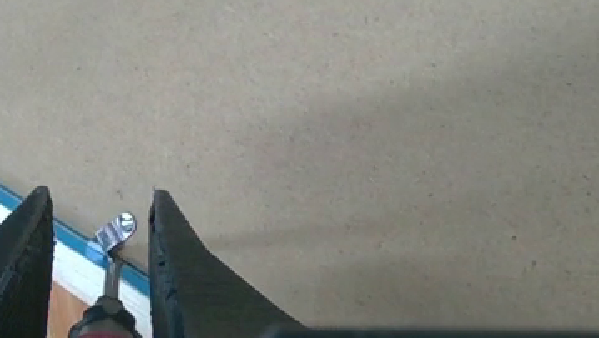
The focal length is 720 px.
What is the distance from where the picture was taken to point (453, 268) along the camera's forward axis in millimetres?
192

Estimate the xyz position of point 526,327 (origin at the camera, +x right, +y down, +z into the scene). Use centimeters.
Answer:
(5.1, 3.6, 18.6)

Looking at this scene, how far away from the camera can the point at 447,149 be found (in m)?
0.19

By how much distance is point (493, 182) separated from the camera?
18.7cm

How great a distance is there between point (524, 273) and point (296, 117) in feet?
0.23

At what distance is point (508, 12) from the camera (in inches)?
7.17

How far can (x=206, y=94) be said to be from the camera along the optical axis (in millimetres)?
221

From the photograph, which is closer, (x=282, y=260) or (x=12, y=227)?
(x=12, y=227)

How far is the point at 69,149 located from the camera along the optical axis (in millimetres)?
247

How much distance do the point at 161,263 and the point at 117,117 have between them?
0.472 ft

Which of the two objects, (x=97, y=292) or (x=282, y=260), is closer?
(x=282, y=260)

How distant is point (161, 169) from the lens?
23.0cm

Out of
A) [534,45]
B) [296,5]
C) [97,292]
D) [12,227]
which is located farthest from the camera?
[97,292]

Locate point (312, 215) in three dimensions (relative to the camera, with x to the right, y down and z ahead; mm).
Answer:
(3, 13, 208)

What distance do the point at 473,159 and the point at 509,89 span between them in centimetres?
1.9

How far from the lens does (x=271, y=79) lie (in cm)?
21.1

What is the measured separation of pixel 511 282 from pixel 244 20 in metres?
0.10

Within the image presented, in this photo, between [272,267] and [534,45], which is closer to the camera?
[534,45]

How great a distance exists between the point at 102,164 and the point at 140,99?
1.10 inches

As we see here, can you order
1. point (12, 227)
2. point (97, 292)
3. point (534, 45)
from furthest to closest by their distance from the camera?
1. point (97, 292)
2. point (534, 45)
3. point (12, 227)

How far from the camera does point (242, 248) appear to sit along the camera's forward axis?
8.61 inches

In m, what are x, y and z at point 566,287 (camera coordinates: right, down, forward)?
(0.058, 0.026, 0.182)
